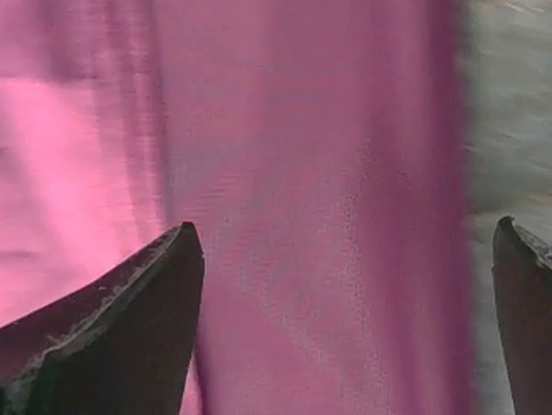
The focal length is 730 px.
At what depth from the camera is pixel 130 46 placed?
8.72 inches

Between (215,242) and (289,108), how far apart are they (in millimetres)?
49

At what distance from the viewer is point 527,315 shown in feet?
0.389

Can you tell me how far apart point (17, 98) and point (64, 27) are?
30 mm

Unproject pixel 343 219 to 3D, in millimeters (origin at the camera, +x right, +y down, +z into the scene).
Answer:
(20, 3, 207)

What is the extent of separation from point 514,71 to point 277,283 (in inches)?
3.65

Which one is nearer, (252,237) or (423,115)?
(423,115)

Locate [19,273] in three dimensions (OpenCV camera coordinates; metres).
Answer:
(-0.087, 0.022, 0.260)

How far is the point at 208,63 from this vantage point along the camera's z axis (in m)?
0.212

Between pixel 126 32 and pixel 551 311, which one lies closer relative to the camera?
pixel 551 311

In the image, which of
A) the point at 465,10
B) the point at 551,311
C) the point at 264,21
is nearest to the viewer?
the point at 551,311

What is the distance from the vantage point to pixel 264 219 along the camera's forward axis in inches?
8.54

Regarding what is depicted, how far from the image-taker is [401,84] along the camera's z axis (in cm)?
19.0

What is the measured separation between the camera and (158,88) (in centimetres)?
22.1

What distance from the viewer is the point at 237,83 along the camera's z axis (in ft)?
0.688

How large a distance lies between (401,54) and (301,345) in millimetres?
92

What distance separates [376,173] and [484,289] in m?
0.043

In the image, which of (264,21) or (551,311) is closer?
(551,311)

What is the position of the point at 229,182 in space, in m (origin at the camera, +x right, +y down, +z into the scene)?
(-0.013, -0.008, 0.219)

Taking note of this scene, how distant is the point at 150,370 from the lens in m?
0.115

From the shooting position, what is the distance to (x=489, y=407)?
20.2 cm

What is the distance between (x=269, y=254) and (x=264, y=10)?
7.1cm

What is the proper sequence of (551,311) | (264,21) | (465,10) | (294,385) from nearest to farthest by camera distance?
(551,311) < (465,10) < (264,21) < (294,385)
